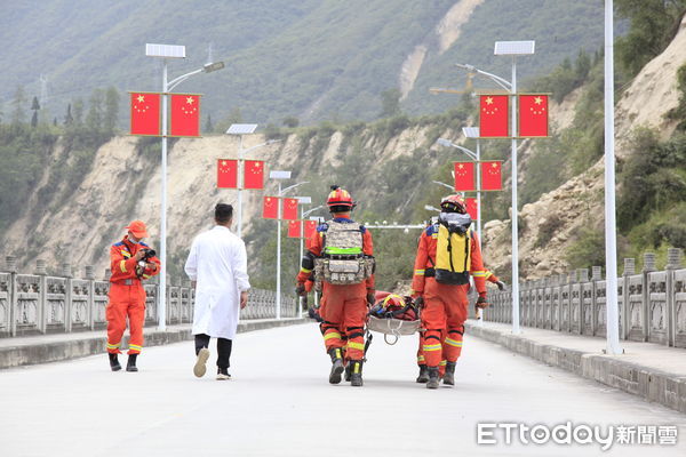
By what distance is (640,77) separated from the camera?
68.6m

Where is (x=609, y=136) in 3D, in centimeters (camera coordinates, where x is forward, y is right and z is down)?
(1922, 415, -143)

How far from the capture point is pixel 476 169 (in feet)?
158

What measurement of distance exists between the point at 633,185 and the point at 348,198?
1843 inches

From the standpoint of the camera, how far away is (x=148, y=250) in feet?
54.4

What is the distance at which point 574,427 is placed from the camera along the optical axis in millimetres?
10164

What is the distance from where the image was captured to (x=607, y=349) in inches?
723

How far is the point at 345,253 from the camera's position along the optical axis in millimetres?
14141

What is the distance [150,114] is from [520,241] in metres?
45.4

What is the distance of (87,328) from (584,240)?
3547cm

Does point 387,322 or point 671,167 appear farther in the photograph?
point 671,167

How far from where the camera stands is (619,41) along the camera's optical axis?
7938 centimetres

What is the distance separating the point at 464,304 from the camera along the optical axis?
14.5 m

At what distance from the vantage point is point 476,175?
48031mm

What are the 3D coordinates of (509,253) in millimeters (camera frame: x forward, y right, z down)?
(79312, 10662, 1576)

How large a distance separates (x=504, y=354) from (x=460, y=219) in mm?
11759

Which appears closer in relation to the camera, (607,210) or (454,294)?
(454,294)

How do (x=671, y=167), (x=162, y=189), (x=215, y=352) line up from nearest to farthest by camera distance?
(x=215, y=352)
(x=162, y=189)
(x=671, y=167)

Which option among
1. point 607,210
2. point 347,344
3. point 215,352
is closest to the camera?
point 347,344

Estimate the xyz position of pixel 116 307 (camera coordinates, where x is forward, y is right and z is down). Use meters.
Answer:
(16.59, -3.04, 1.07)

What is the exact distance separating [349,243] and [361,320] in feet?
3.01

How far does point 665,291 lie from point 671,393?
9.21 meters

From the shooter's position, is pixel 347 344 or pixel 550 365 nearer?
pixel 347 344
